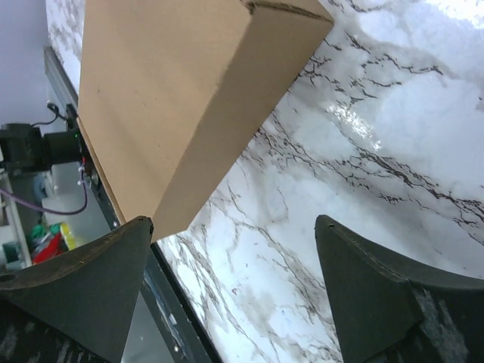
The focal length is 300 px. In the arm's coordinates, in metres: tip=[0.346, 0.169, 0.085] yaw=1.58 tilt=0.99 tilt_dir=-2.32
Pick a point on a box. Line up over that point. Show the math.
Box: pixel (184, 79)
Going straight down, the gripper lands at: (313, 193)
Offset right in the picture: about -0.043 m
Offset up in the picture: about 0.071 m
Picture right, in the arm's axes = (cos(yaw), sin(yaw)) = (cos(1.58), sin(1.58)) = (-0.009, 1.000)
Picture up, in the arm's axes = (-sin(yaw), cos(yaw)) = (-1.000, -0.009)
Move = offset right * picture right + offset up * picture up = -0.043 * (-0.009, 1.000) + 0.071 * (-1.000, -0.009) = (-0.071, -0.044) m
New position = tip + move = (0.346, 0.169) + (-0.071, -0.044) = (0.275, 0.125) m
Distance to move = sqrt((-0.071)^2 + (-0.044)^2) = 0.084 m
Lined up to begin with (within 0.02 m)? 0.084 >= 0.02, so no
